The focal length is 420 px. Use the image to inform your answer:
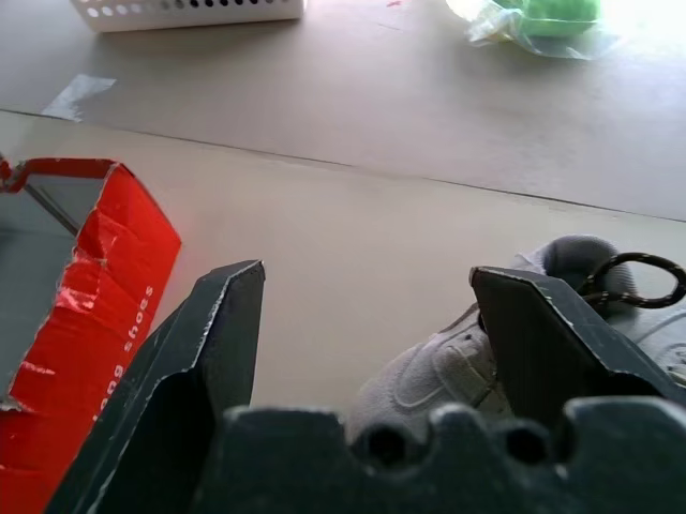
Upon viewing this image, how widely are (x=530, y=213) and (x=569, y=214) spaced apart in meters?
0.025

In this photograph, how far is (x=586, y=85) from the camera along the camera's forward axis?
0.331 m

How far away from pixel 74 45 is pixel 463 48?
0.374m

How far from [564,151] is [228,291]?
30.1 centimetres

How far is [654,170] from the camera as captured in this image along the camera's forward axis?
0.285 meters

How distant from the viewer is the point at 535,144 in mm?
306

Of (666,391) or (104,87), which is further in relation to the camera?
(104,87)

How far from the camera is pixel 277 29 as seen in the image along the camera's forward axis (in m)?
0.407

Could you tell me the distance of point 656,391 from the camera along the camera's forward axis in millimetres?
60

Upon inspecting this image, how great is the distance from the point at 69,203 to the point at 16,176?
3.0 centimetres

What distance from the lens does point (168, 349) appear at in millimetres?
63

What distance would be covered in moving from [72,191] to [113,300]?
73mm

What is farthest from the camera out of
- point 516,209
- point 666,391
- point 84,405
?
point 516,209

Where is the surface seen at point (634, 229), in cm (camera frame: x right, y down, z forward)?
(18.7, -1.7, 26.3)

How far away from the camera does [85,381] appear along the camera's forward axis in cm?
20.0

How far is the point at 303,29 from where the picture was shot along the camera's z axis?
0.405m

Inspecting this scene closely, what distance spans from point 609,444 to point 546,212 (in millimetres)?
251

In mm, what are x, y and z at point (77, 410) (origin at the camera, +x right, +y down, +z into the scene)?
(-122, 72, 196)

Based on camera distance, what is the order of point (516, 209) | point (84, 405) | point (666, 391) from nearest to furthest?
point (666, 391) < point (84, 405) < point (516, 209)

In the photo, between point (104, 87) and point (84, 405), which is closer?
point (84, 405)

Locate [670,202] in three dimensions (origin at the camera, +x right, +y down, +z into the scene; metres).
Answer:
(0.217, -0.035, 0.271)

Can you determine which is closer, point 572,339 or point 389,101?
point 572,339

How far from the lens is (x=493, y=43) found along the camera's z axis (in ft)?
1.175
